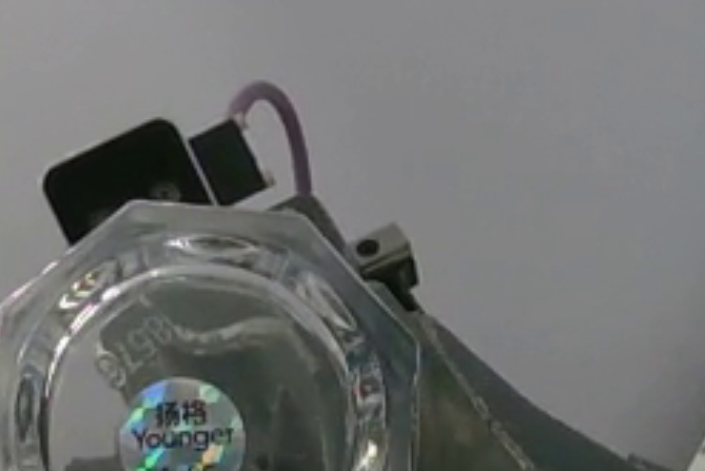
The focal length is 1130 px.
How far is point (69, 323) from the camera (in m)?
0.130
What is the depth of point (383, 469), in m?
0.130
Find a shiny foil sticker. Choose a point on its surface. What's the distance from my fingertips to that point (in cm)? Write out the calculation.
Where the fingertips would meet: at (197, 343), depth ~ 14.9 cm
Shiny foil sticker: at (181, 429), depth ~ 12.8 cm
Forward = object depth - fingertip depth = 12.8 - 14.9 = -2.1 cm
Right of the fingertips ~ -0.2 cm
Down from the fingertips ~ 0.7 cm
Straight-line distance = sqrt(forward**2 + right**2 + down**2) = sqrt((-2.1)**2 + (-0.2)**2 + 0.7**2) = 2.2 cm
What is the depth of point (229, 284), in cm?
12.9
